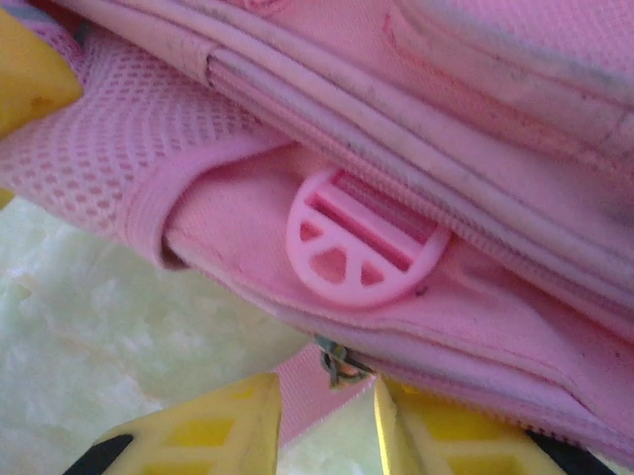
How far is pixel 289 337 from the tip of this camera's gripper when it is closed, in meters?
0.070

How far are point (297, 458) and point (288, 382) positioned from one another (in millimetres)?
31

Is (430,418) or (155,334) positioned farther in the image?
(155,334)

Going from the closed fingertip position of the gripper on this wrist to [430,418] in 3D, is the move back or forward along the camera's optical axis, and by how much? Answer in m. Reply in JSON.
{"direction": "back", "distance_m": 0.025}

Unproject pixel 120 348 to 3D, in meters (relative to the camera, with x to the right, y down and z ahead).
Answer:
(-0.091, 0.051, 0.175)

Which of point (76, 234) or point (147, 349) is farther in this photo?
point (76, 234)

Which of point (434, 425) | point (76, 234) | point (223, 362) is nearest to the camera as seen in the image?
point (434, 425)

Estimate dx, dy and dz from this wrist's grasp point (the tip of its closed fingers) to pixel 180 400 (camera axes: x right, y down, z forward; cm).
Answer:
(-6.1, 3.3, 7.0)

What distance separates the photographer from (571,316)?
0.060 m

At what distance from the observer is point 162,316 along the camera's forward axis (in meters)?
0.175

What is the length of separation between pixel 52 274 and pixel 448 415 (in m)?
0.200

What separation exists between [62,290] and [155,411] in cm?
7.8

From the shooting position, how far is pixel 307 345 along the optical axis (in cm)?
15.2

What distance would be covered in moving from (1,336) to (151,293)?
82 millimetres

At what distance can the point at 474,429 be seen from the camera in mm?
63

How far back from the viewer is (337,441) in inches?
5.82

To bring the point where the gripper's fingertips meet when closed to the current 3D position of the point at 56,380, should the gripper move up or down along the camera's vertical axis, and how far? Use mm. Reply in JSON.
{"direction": "down", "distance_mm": 30}

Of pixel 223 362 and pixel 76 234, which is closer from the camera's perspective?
pixel 223 362

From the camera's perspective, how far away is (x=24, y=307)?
7.48 inches

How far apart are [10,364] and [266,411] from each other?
0.579 ft

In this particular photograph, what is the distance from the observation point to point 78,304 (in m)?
0.185

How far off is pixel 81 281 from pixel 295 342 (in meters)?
0.112

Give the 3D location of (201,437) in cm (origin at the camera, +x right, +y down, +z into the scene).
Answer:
(-2.2, 3.7, 7.0)

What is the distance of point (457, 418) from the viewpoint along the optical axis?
0.224 ft

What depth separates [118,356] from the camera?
0.570 ft

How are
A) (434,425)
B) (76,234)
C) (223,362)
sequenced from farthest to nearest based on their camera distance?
(76,234) → (223,362) → (434,425)

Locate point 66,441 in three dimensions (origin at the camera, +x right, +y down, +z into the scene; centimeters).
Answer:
(-11.1, 9.0, 16.8)
